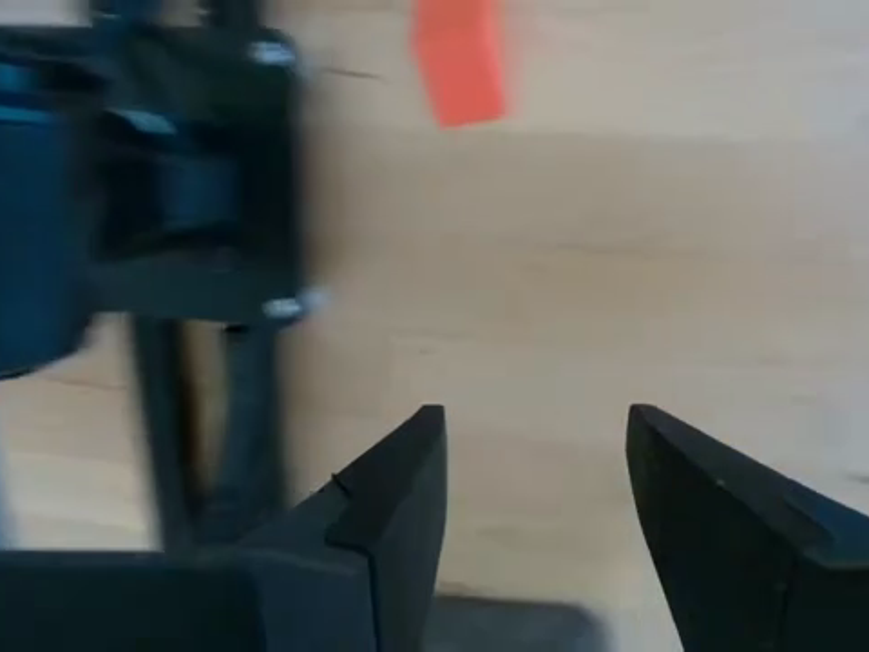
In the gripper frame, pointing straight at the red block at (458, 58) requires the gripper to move up.
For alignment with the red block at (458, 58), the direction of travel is left.
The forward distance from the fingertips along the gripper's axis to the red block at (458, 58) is 17 centimeters.
